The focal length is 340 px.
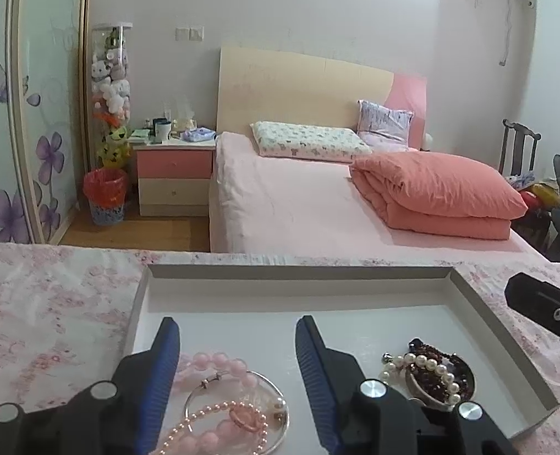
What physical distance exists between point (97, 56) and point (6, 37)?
777mm

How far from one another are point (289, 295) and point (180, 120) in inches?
76.77

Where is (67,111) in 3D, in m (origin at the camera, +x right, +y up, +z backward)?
(-1.237, 0.713, -1.636)

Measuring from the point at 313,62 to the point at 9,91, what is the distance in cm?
177.5

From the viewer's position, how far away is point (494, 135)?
2.607 m

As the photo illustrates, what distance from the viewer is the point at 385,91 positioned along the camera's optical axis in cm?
220.1

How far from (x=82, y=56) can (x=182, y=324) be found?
2.167 metres

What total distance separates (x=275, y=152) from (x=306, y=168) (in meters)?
0.199

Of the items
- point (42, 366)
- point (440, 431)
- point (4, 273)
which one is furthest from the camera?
point (4, 273)

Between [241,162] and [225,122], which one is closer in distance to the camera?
[241,162]

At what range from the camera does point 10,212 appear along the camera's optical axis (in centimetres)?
112.1

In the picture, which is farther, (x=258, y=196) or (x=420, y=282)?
(x=258, y=196)

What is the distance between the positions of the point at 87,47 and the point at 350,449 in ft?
7.698

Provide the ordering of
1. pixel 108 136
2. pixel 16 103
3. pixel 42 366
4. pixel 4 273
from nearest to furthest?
pixel 42 366
pixel 4 273
pixel 16 103
pixel 108 136

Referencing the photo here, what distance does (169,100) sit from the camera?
2018 mm

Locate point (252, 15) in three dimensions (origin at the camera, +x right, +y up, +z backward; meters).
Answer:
(-0.137, 1.371, -1.872)

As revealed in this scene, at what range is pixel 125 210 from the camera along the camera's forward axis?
2.016 m

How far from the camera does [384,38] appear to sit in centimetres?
208.3

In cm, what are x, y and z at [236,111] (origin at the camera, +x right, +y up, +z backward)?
(-26.4, 74.9, -207.5)

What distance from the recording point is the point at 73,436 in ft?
0.166

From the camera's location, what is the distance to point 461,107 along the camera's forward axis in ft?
7.969

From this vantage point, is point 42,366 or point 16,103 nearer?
point 42,366

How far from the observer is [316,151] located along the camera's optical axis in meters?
1.833
